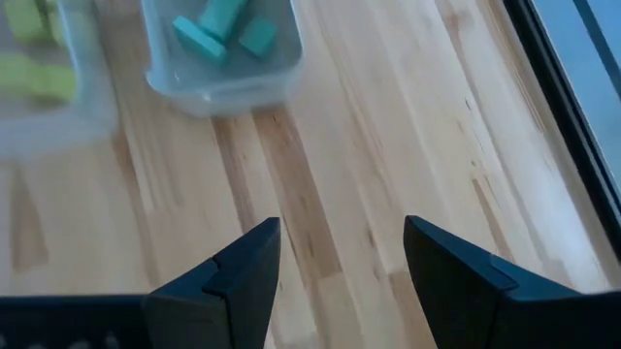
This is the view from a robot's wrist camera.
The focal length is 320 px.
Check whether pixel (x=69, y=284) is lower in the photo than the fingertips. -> yes
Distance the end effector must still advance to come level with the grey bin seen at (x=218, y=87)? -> roughly 186 mm
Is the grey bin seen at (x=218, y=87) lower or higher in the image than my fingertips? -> higher
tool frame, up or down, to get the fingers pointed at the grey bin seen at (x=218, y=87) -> up
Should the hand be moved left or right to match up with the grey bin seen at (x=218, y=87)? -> left
